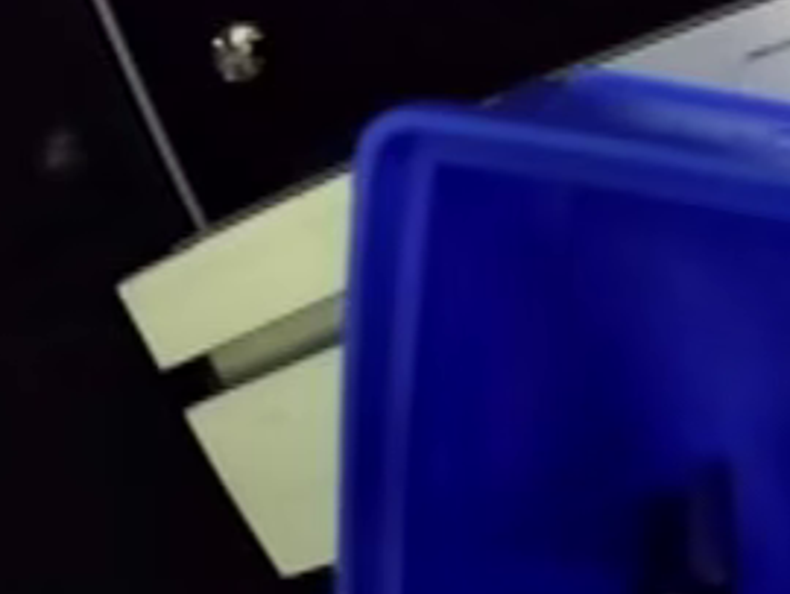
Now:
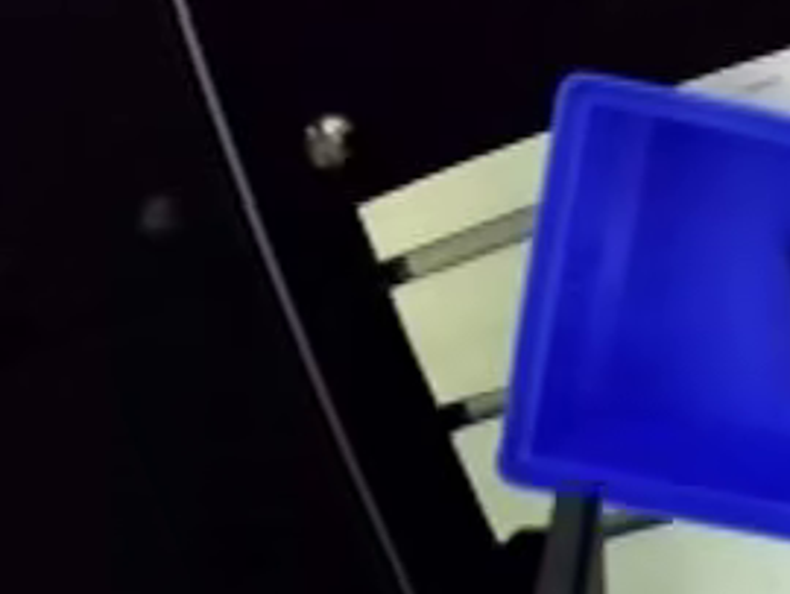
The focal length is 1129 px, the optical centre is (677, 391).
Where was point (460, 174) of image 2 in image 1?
[263, 235]
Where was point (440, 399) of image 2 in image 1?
[283, 568]
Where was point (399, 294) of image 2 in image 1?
[198, 427]
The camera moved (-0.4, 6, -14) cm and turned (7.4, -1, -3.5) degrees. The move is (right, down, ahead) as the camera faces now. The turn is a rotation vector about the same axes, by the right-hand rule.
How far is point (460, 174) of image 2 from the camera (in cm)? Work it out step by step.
In image 1: (263, 235)
Lens distortion: too large to triangulate
Depth ≈ 33.9 cm
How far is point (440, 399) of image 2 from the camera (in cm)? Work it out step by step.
In image 1: (283, 568)
Lens distortion: too large to triangulate
Depth ≈ 35.5 cm
